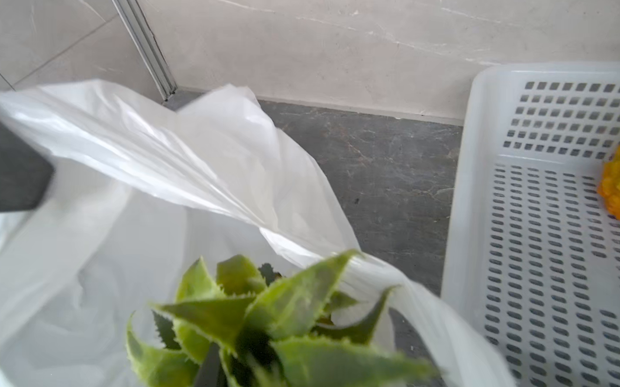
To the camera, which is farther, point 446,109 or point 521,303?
point 446,109

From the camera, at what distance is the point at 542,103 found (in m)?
0.37

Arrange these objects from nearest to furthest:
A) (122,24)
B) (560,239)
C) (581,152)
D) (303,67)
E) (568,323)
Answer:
(568,323) < (560,239) < (581,152) < (303,67) < (122,24)

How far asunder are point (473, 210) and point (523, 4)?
0.26 metres

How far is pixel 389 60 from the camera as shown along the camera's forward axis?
47.0 cm

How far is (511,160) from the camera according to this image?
410 millimetres

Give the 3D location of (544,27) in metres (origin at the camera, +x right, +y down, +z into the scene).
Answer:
(0.267, -0.182, 0.382)

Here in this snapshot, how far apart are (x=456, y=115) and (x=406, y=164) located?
13.1 cm

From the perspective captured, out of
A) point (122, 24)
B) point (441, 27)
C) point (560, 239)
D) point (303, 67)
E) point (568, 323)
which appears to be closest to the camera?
point (568, 323)

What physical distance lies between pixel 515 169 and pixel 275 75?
409 mm

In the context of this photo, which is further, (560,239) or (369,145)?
(369,145)

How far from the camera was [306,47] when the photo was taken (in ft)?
1.65

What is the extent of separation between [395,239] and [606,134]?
24.1cm

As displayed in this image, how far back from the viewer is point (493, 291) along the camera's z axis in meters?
0.32

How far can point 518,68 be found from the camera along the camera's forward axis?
359 millimetres

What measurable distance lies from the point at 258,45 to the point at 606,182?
1.666ft

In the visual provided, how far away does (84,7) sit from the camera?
0.50 m

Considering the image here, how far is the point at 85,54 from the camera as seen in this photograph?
52.0cm

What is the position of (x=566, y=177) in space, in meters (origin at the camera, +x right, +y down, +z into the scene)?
(0.288, -0.019, 0.387)

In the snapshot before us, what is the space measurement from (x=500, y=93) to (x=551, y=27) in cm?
9.2

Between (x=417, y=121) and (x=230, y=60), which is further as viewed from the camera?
(x=230, y=60)

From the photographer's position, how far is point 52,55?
469 mm

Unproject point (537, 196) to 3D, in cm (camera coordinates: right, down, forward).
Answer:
(25.5, 0.1, 38.0)
